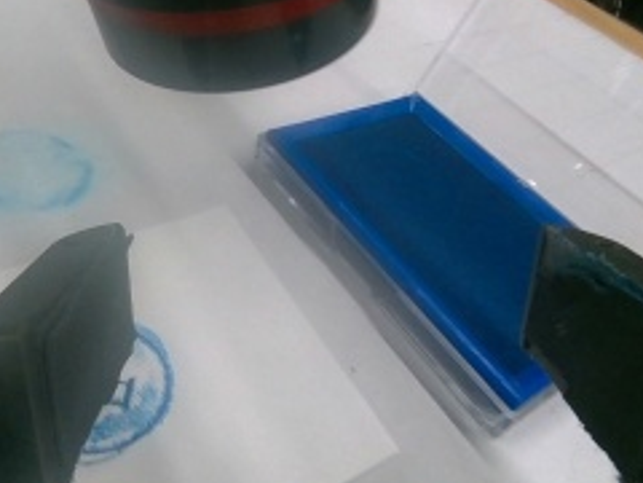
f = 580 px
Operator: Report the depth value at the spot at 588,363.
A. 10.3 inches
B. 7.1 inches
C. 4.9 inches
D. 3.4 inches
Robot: D
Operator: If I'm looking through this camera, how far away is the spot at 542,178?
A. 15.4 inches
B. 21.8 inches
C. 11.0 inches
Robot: C
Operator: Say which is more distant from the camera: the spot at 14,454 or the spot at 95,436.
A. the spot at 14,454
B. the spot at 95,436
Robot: B
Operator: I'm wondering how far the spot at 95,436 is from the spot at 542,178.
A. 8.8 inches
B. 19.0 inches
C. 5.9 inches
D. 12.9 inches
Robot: A
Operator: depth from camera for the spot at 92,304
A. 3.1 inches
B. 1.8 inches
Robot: A
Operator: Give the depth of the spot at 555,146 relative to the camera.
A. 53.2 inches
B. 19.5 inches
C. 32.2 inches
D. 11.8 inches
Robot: D
